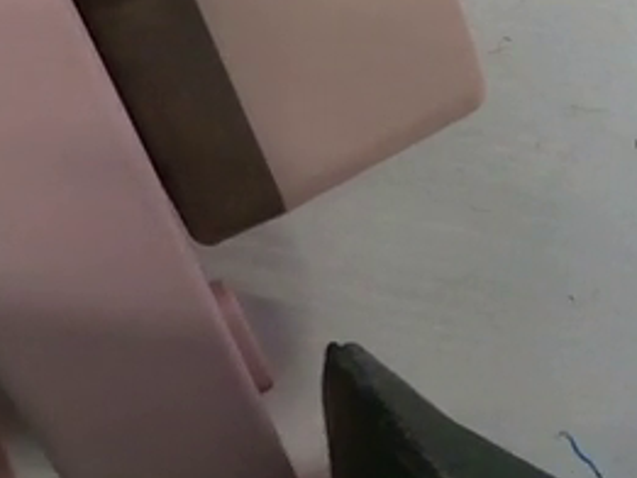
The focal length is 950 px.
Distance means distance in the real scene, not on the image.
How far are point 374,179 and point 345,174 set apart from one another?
30 millimetres

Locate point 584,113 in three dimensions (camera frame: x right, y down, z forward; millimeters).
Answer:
(43, -21, 163)

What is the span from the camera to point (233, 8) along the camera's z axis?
0.371 ft

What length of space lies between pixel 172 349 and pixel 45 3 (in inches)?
1.69

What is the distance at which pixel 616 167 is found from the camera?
6.66 inches

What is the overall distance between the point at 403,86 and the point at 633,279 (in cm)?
7.6

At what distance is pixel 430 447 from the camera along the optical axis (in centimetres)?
10.4

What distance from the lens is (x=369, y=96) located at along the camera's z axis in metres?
0.123

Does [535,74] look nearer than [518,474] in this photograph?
No

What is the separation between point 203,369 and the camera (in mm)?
114

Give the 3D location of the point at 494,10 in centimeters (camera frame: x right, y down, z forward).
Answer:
(2.7, -3.6, 15.2)

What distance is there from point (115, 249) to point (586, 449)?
12.0cm

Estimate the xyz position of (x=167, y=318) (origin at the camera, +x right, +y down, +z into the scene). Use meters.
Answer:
(-0.018, 0.009, 0.110)

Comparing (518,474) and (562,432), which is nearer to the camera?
(518,474)

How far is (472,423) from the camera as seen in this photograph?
0.597 feet

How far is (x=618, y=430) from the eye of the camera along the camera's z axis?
19.2cm

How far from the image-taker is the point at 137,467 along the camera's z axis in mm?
118

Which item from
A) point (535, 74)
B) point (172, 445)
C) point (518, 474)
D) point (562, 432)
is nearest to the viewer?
point (518, 474)

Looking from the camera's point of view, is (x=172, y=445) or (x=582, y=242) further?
(x=582, y=242)

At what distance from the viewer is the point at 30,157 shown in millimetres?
99

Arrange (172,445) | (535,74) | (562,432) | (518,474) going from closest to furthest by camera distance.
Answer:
(518,474) < (172,445) < (535,74) < (562,432)

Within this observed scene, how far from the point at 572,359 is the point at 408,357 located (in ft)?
0.105

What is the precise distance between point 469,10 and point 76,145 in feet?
0.247
